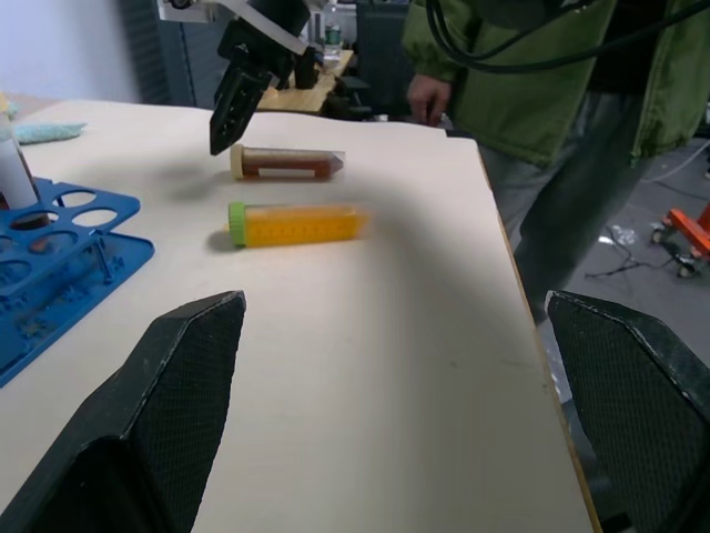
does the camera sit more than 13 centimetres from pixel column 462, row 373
Yes.
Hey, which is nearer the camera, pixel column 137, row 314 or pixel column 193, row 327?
Pixel column 193, row 327.
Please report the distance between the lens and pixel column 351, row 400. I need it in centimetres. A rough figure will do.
23 centimetres.
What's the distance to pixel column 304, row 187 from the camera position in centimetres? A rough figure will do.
44 centimetres.
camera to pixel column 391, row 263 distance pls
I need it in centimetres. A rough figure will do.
33 centimetres.
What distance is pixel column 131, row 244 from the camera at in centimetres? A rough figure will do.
33 centimetres.
